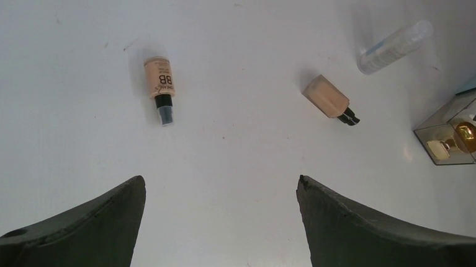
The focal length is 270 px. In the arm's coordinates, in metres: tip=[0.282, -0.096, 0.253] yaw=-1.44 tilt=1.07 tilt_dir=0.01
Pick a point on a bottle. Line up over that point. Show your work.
Bottle: pixel (403, 41)
Spot straight below the gripper: (186, 190)
Offset right in the image ≈ 0.310 m
Offset up in the image ≈ 0.217 m
Image right, in the arm's axes = (cos(yaw), sin(yaw)) = (cos(-1.44), sin(-1.44)) = (0.130, -0.991)
Image up, in the arm's axes = (-sin(yaw), cos(yaw)) = (0.991, 0.130)
Move = offset right × image right + offset up × image up = 0.310 × (0.130, -0.991) + 0.217 × (0.991, 0.130) = (0.255, -0.279) m
Goal = tip + move = (0.282, -0.096) + (0.255, -0.279) = (0.537, -0.375) m
Length of the move = √(0.255² + (-0.279)²) = 0.378 m
Already lined up (within 0.02 m)? 0.378 ≥ 0.02, so no
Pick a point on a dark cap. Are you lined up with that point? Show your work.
Dark cap: pixel (347, 118)
Spot straight below the gripper: (186, 190)
Offset right in the image ≈ 0.259 m
Offset up in the image ≈ 0.117 m
Image right, in the arm's axes = (cos(yaw), sin(yaw)) = (cos(-1.44), sin(-1.44)) = (0.130, -0.991)
Image up, in the arm's axes = (-sin(yaw), cos(yaw)) = (0.991, 0.130)
Move = offset right × image right + offset up × image up = 0.259 × (0.130, -0.991) + 0.117 × (0.991, 0.130) = (0.150, -0.241) m
Goal = tip + move = (0.282, -0.096) + (0.150, -0.241) = (0.432, -0.337) m
Length of the move = √(0.150² + (-0.241)²) = 0.284 m
Lined up (within 0.02 m)? 0.284 ≥ 0.02, so no
